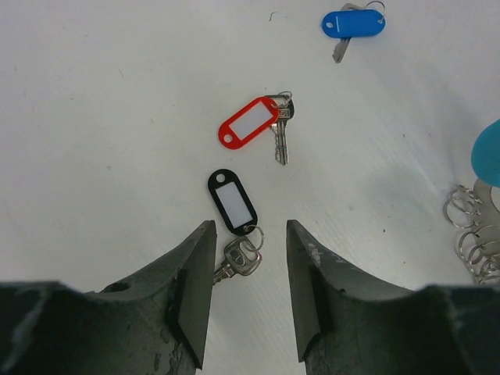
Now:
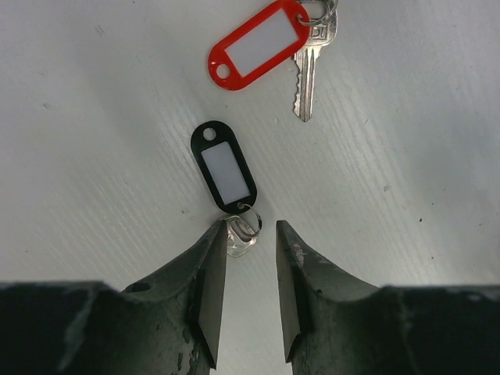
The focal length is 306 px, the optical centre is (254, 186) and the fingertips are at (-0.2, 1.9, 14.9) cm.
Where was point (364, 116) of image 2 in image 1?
[323, 160]
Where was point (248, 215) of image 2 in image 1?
[253, 235]
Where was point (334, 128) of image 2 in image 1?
[306, 170]
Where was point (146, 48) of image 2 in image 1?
[180, 128]
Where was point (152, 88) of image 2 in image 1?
[182, 151]
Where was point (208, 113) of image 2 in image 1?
[219, 165]
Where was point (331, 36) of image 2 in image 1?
[292, 114]
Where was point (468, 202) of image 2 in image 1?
[414, 214]
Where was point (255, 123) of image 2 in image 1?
[251, 169]
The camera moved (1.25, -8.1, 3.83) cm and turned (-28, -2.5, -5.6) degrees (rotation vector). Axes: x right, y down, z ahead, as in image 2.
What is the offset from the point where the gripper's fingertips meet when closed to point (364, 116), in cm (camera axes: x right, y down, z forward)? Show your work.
In image 1: (323, 160)
Lens distortion: small
Corrected for the turn = (323, 160) rotated by (28, 2.5, 5.6) degrees = (362, -3)
Shift in y = -3 − 116 = -119 px
Pixels from centre = -3 − 186 = -189 px
Depth = (focal length × move down − pixels from centre × move ahead) ÷ shift = (306 × (-8.1) − (-189) × 3.83) ÷ (-119) = (-2478.6 − (-723.87)) ÷ (-119) = -1754.73 ÷ (-119) = 14.7 cm
Right of the camera = (x − centre x) × depth ÷ focal length = (364 − 254) × 14.7 ÷ 306 = 5.3 cm
Down from the camera = (y − centre y) × depth ÷ focal length = (116 − 186) × 14.7 ÷ 306 = -3.4 cm
From the fingertips = (right, down, depth) − fingertips = (5.3, -3.4, 14.7) − (-0.2, 1.9, 14.9) = (5.5, -5.3, -0.2) cm
Between the fingers? no
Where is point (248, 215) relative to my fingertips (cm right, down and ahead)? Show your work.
In image 1: (253, 235)
Lens distortion: small
Corrected for the turn = (253, 235) rotated by (28, 2.5, 5.6) degrees = (270, 82)
Shift in y = 82 − 215 = -133 px
Pixels from centre = 82 − 186 = -104 px
Depth = (focal length × move down − pixels from centre × move ahead) ÷ shift = (306 × (-8.1) − (-104) × 3.83) ÷ (-133) = (-2478.6 − (-398.32)) ÷ (-133) = -2080.28 ÷ (-133) = 15.6 cm
Right of the camera = (x − centre x) × depth ÷ focal length = (248 − 254) × 15.6 ÷ 306 = -0.3 cm
Down from the camera = (y − centre y) × depth ÷ focal length = (215 − 186) × 15.6 ÷ 306 = 1.5 cm
From the fingertips = (right, down, depth) − fingertips = (-0.3, 1.5, 15.6) − (-0.2, 1.9, 14.9) = (-0.1, -0.4, 0.7) cm
Between the fingers? maybe
